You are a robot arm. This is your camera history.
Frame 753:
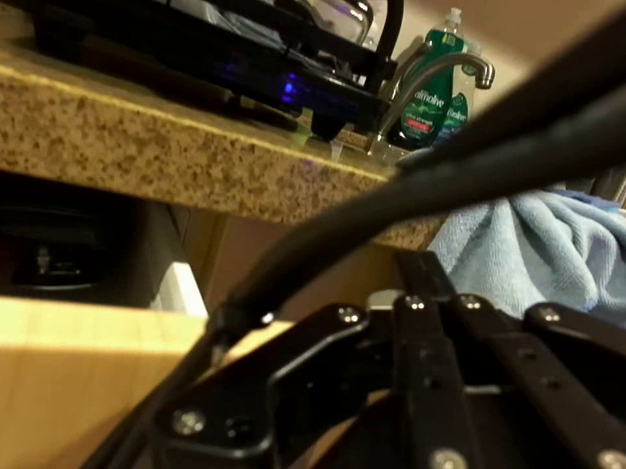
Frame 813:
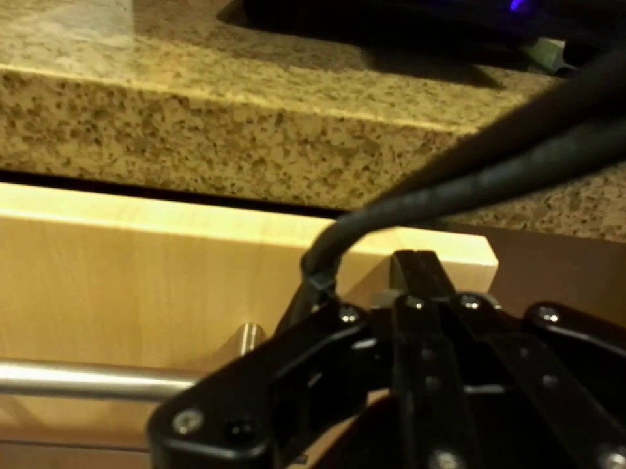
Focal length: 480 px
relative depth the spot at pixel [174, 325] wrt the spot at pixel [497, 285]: -63 millimetres
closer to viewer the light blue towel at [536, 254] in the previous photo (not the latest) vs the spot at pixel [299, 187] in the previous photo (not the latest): the spot at pixel [299, 187] in the previous photo (not the latest)
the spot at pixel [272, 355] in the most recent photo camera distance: 105 millimetres
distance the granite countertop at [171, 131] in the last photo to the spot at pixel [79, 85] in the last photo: 32 millimetres
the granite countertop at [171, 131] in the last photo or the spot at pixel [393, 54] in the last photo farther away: the spot at pixel [393, 54] in the last photo
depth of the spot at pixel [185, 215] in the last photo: 172 millimetres
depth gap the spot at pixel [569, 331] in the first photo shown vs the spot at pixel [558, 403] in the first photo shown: 30 millimetres
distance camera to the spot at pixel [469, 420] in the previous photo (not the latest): 76 millimetres
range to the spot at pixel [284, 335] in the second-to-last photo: 112 millimetres
